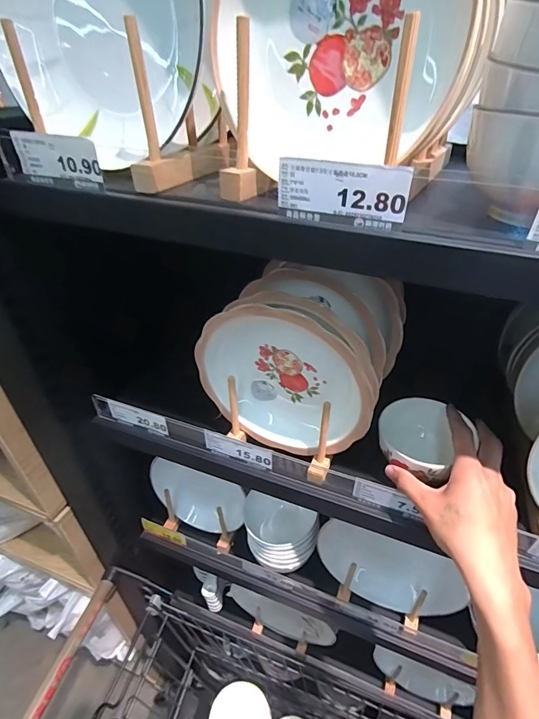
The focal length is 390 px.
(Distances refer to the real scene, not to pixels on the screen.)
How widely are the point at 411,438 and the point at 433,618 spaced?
320mm

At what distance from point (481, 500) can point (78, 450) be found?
51.8cm

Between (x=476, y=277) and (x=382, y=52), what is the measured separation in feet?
1.11

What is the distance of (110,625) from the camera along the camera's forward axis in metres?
0.95

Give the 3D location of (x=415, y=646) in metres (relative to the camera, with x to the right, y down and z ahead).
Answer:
(0.221, 0.433, 0.549)

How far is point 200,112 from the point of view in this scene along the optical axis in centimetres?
38.4

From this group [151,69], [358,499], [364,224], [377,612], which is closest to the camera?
[364,224]

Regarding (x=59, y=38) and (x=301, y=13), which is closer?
(x=301, y=13)

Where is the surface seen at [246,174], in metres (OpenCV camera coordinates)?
(-0.017, -0.142, 0.319)

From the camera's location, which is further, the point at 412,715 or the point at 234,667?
the point at 234,667

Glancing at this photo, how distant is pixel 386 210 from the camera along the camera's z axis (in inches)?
10.65

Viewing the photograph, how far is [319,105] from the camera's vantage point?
313mm

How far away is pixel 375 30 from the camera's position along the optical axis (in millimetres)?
281

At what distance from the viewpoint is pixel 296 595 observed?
24.47 inches

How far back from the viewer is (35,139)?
359 millimetres

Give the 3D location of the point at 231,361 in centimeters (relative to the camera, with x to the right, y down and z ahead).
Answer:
(-4.4, 0.5, 45.6)

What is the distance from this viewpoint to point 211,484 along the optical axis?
2.386 feet

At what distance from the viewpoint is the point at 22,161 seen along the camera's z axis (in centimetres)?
37.3

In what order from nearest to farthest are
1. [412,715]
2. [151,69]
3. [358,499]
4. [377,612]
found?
[151,69] < [358,499] < [377,612] < [412,715]

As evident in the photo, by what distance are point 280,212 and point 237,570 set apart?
612 mm

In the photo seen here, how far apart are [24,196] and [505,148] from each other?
41.2 cm

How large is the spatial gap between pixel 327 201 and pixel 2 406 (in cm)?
51.7

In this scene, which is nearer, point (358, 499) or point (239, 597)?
point (358, 499)
